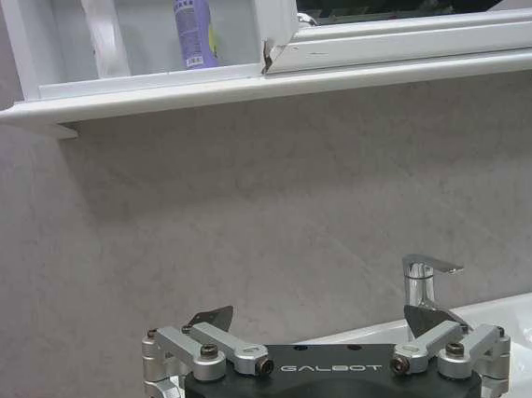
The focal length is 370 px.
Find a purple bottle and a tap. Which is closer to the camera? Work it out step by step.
Purple bottle: pixel (185, 16), depth ≈ 44.5 cm
Tap: pixel (415, 288), depth ≈ 52.0 cm
Depths: 44.5 < 52.0
Answer: purple bottle
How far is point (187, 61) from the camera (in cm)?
45.4
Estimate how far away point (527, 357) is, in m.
0.575
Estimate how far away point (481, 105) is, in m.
0.601
